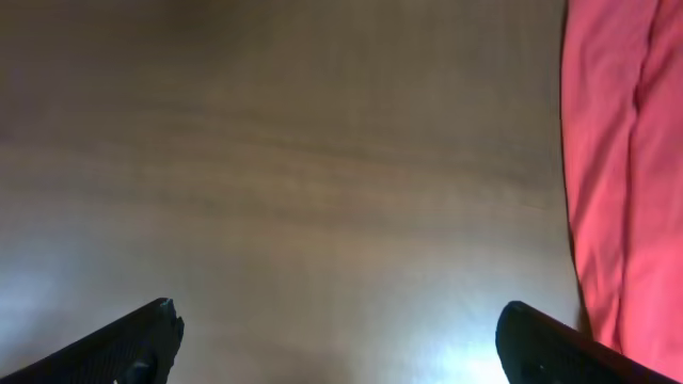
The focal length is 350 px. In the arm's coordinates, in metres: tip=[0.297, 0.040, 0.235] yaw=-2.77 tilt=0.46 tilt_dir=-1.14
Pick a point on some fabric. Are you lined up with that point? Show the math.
Fabric: at (622, 58)
Going straight down, the gripper lands at: (346, 234)
Gap right in the picture ≈ 0.255 m
Gap up in the picture ≈ 0.168 m
Picture right, in the arm's axes = (cos(yaw), sin(yaw)) = (cos(-2.77), sin(-2.77)) = (-0.932, -0.363)
Picture up, in the arm's axes = (-sin(yaw), cos(yaw)) = (0.363, -0.932)
Move = gap right × picture right + gap up × picture up = 0.255 × (-0.932, -0.363) + 0.168 × (0.363, -0.932) = (-0.177, -0.249) m
New position = tip + move = (0.297, 0.040) + (-0.177, -0.249) = (0.120, -0.209) m
Distance to move = √((-0.177)² + (-0.249)²) = 0.305 m
Lined up (within 0.02 m)? 0.305 ≥ 0.02, so no
